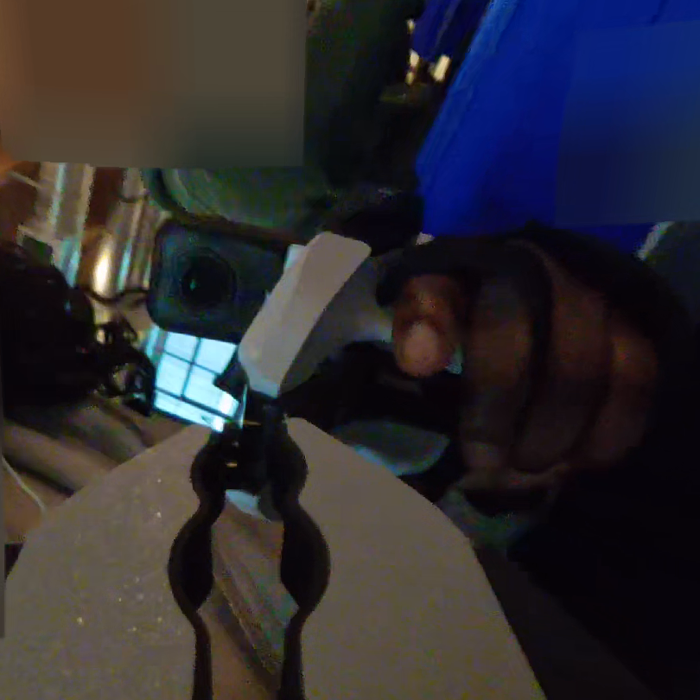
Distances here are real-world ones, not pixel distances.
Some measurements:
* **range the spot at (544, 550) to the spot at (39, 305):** 24.5 centimetres
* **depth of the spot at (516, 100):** 32.5 centimetres
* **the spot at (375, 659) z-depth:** 7.3 centimetres
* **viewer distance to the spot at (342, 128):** 78.2 centimetres
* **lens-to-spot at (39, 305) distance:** 31.6 centimetres
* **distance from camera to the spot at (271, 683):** 22.8 centimetres
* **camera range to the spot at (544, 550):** 27.2 centimetres
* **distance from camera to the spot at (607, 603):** 22.0 centimetres
